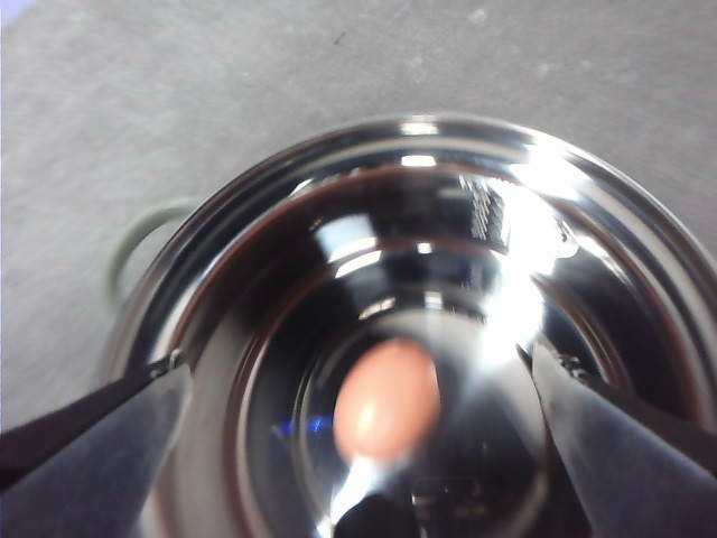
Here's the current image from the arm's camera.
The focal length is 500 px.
Measured from the camera, the farther of the surface at (464, 427) and the surface at (52, 435) is the surface at (464, 427).
A straight line from the surface at (185, 20) to the pinkish-tan oval egg at (387, 399) would be 44 centimeters long.
Behind the pinkish-tan oval egg at (387, 399), at a greater camera distance, sits the surface at (132, 45), by 26 centimeters.
